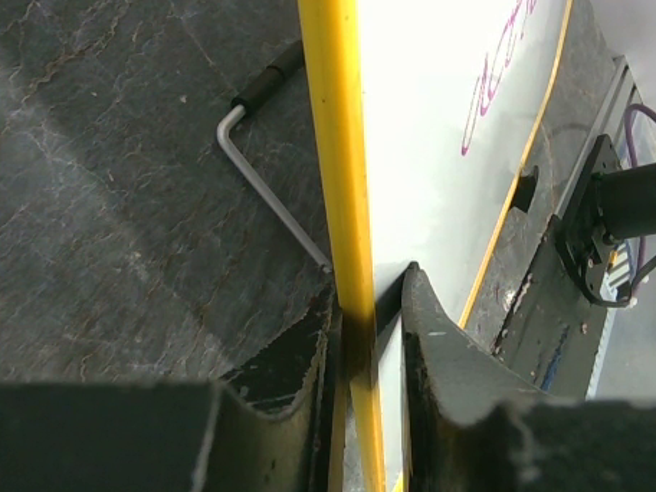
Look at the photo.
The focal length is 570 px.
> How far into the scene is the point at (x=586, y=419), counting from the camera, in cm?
3.3
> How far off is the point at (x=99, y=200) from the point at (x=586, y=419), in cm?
18.4
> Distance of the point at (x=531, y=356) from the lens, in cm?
38.0
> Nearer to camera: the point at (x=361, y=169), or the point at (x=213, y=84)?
point at (x=361, y=169)
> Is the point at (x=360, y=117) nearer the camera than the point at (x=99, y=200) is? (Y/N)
Y
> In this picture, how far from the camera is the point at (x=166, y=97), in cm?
21.4
